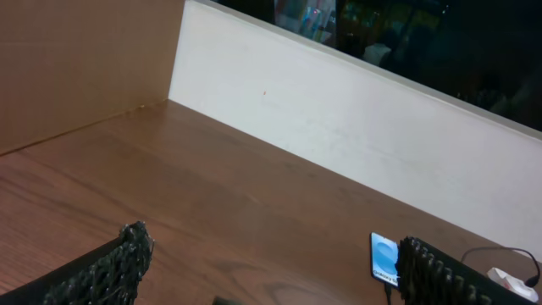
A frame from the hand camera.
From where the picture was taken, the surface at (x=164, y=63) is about 0.93m away.
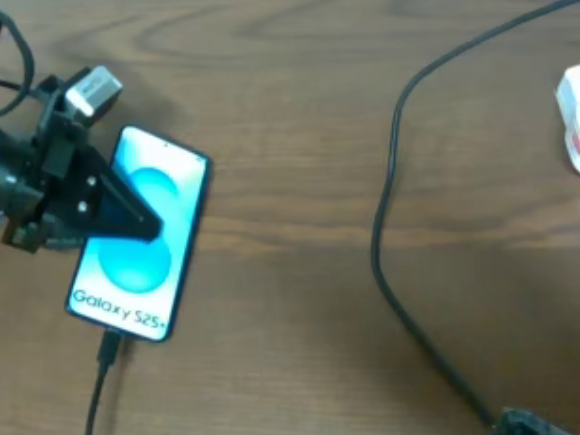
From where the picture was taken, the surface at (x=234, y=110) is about 0.54m away.
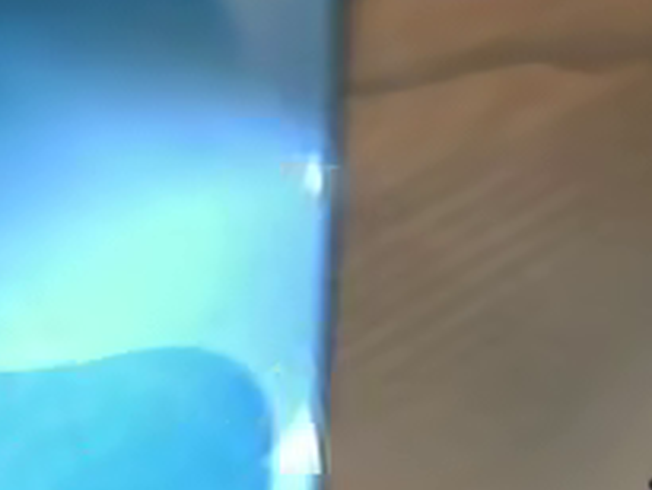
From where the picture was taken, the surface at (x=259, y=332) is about 0.13m away.
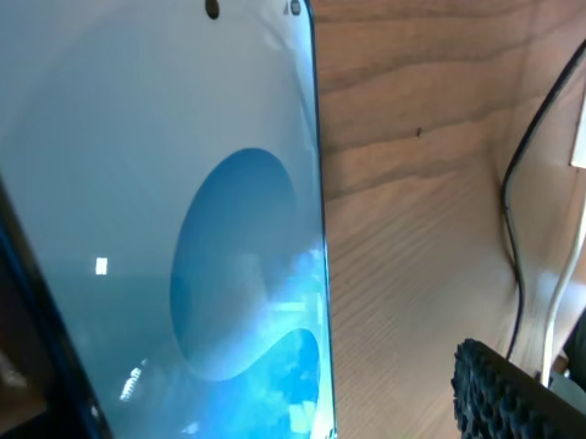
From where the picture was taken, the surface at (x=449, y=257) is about 0.20m away.
